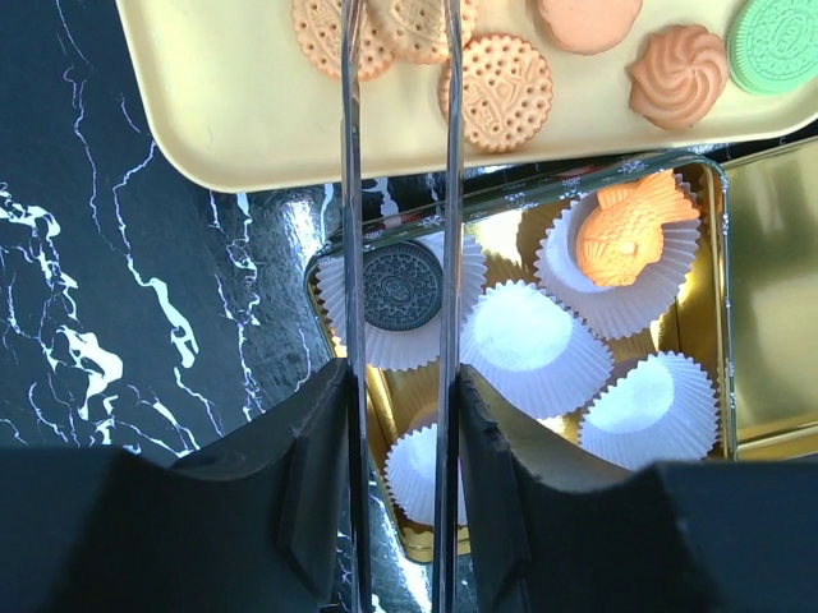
For a viewer looking at a mirror reflection of this photo, which item sits on the left-hand side, the round orange cookie seen at 506,75 or the orange swirl? -> the orange swirl
Should a hand pushing the orange swirl toward the gripper rest on its left side, camera's view? -> no
